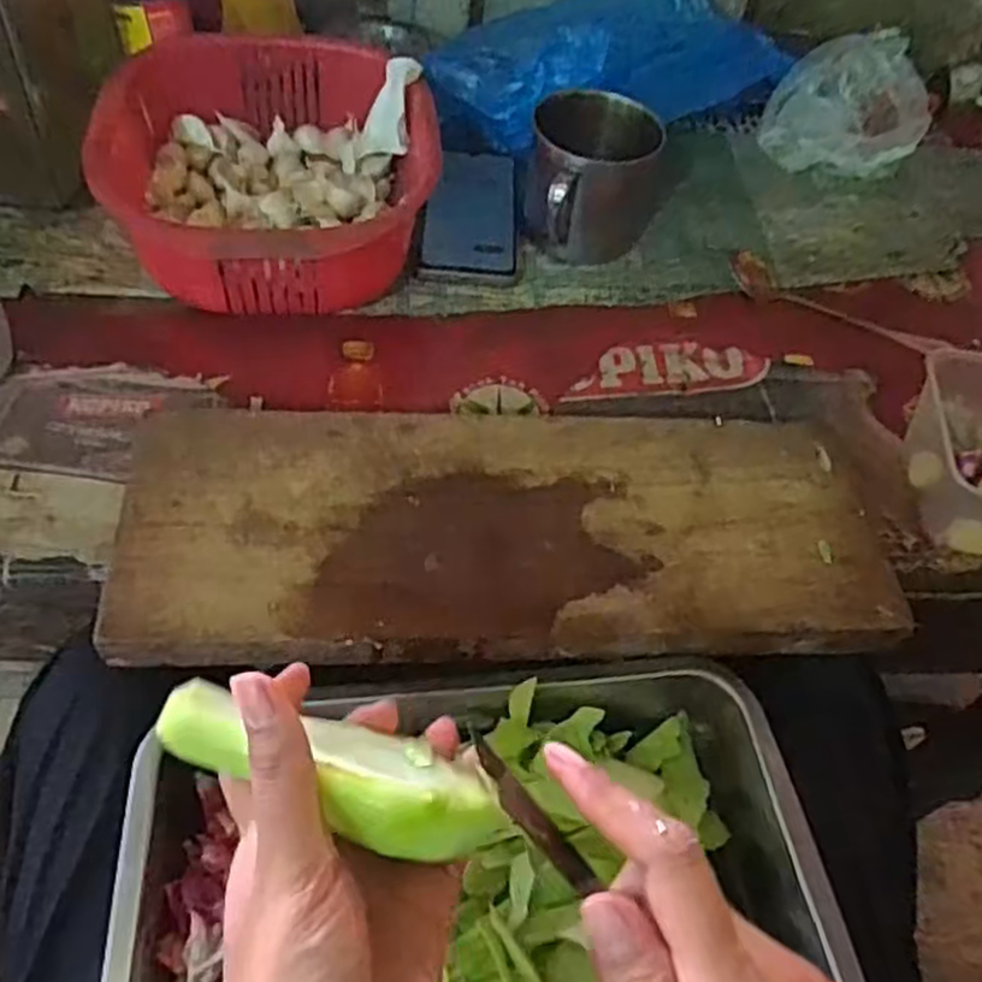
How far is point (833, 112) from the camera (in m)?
0.752
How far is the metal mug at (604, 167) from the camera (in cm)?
65.0
